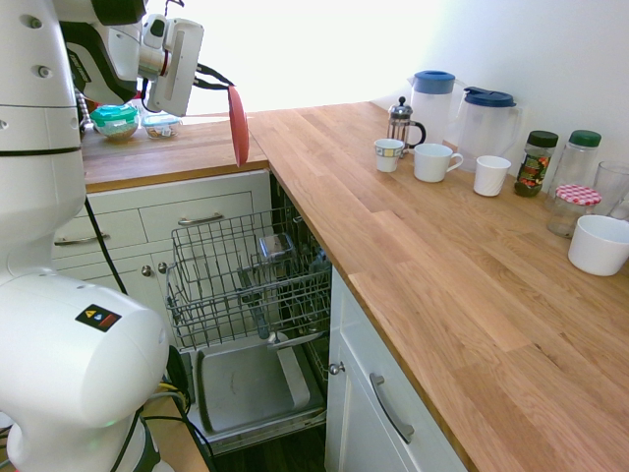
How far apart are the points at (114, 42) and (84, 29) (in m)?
0.161
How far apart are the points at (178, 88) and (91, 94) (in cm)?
21.4
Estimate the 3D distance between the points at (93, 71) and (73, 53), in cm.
4.7
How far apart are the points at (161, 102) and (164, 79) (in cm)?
4.9
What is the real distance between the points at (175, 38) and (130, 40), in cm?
15.7
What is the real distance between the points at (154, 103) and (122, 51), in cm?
17.6
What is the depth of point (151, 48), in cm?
74.9
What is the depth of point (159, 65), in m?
0.766
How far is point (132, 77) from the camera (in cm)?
66.4
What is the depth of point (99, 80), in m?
0.599
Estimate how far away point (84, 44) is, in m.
0.505
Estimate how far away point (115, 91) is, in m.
0.638
